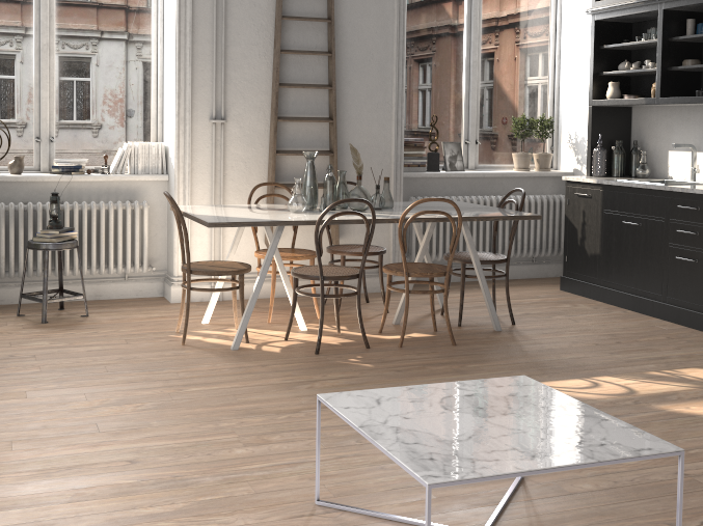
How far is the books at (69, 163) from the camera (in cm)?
686.1
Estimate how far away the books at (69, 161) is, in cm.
688.5
